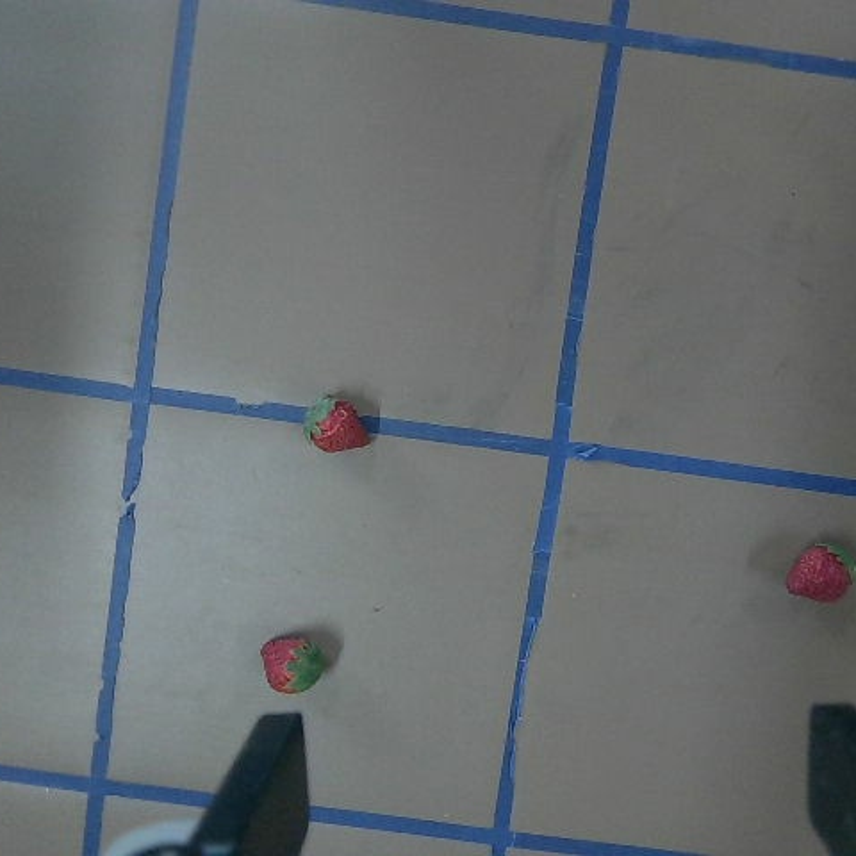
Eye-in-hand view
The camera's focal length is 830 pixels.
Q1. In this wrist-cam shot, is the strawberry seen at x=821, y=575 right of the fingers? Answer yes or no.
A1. Yes.

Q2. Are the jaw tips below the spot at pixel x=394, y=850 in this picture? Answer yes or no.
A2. No.

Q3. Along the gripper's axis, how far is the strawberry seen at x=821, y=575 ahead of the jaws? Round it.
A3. 30 centimetres.

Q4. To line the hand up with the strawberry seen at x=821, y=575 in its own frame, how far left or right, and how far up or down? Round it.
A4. Right 17 centimetres and down 5 centimetres.

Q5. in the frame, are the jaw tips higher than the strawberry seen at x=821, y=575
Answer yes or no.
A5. No.

